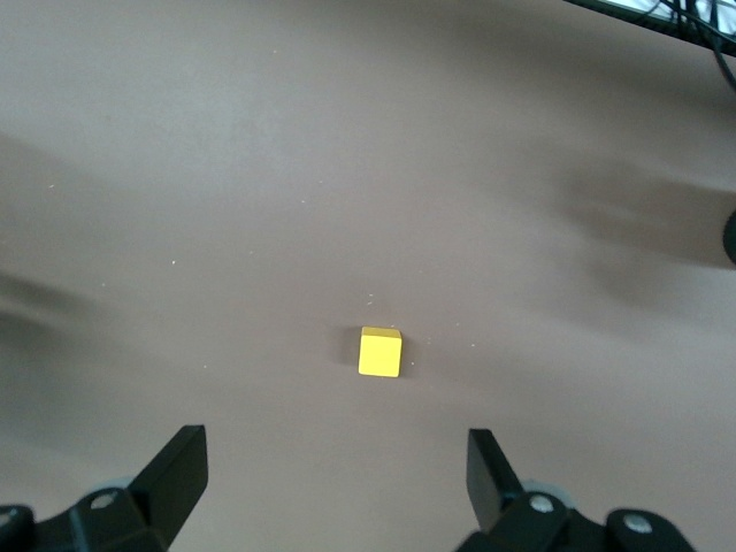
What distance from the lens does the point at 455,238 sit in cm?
57.5

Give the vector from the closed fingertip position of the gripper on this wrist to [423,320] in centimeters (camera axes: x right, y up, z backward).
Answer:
(8.1, 0.4, -42.4)

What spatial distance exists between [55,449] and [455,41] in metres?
0.773

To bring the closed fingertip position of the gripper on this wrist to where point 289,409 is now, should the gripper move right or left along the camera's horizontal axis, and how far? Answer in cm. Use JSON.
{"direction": "left", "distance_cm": 10.1}

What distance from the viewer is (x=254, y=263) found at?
58.6 centimetres

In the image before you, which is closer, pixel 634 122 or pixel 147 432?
pixel 634 122

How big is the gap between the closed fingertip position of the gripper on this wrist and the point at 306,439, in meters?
0.483

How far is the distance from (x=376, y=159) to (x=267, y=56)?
7.39 inches

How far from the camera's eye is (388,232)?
1.892ft

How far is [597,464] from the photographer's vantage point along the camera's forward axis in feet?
1.977

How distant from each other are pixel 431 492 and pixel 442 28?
0.611 m

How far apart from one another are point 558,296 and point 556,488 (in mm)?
268

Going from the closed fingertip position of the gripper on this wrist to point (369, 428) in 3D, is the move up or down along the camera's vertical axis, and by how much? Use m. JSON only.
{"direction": "down", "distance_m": 0.146}

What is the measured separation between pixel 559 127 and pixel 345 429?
0.484 metres

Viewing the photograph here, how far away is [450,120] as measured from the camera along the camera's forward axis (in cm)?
55.8

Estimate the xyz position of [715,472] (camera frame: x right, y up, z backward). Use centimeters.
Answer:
(46.8, -26.4, -59.9)

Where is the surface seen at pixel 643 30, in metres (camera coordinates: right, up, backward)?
(0.334, 0.303, -0.540)

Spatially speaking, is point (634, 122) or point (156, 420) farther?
point (156, 420)

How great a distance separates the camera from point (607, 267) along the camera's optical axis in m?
0.573

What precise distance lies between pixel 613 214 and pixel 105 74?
67.5 centimetres

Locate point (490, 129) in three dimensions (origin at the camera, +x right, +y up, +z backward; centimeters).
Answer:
(15.1, 18.7, -55.8)

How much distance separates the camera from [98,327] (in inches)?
23.73

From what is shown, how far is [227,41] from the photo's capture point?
556 mm

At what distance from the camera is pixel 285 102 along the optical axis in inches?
22.13
